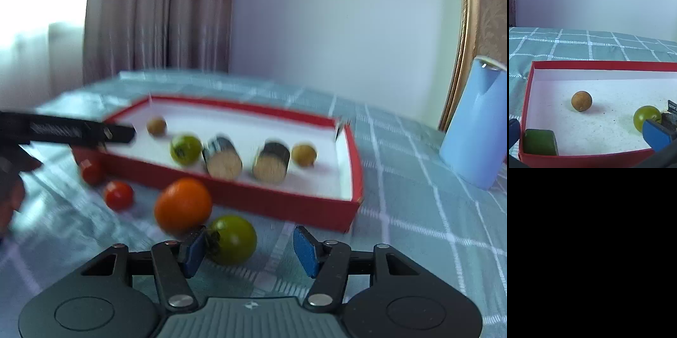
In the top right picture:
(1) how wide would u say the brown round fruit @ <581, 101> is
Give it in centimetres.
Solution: Around 3 centimetres
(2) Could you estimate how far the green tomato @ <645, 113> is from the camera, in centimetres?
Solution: Around 21 centimetres
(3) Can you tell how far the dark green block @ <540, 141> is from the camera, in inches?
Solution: Around 6 inches
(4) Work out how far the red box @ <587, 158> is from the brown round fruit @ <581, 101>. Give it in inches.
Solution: Around 4 inches
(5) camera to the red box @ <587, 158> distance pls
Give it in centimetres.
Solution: Around 14 centimetres
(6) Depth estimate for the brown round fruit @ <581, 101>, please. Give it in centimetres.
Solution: Around 23 centimetres
